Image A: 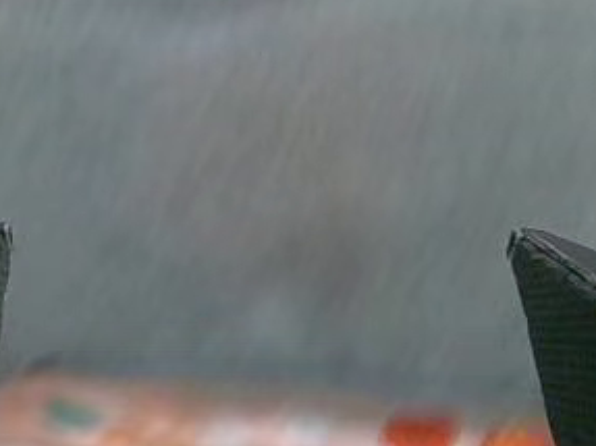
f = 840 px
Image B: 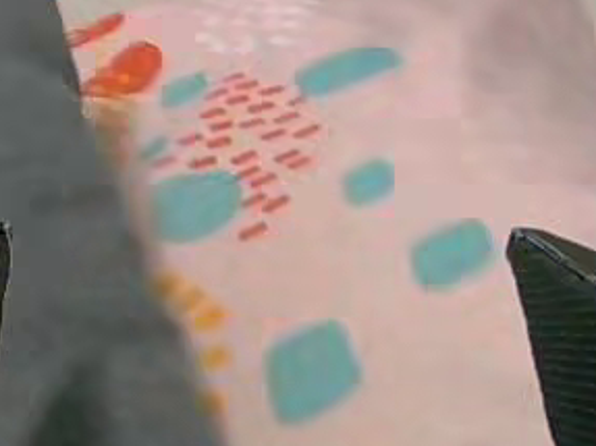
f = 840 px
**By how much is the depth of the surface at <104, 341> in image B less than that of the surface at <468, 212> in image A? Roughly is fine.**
121 millimeters

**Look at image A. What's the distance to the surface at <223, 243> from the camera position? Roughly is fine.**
about 256 millimeters

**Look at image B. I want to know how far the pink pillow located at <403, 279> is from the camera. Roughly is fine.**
about 252 millimeters

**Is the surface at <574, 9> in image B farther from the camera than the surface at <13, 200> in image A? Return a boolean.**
true

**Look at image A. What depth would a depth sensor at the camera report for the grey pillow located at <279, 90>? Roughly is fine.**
about 263 millimeters

